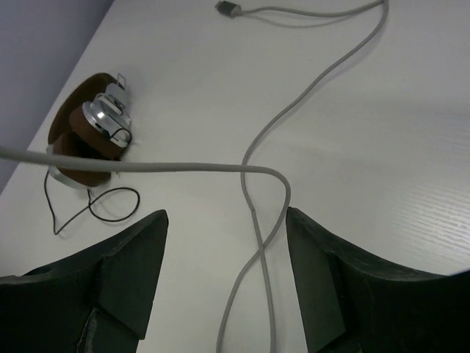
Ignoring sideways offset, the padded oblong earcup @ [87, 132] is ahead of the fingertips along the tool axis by 7.6 in.
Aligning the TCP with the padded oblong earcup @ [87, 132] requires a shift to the left.
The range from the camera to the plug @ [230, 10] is 15.6 in.
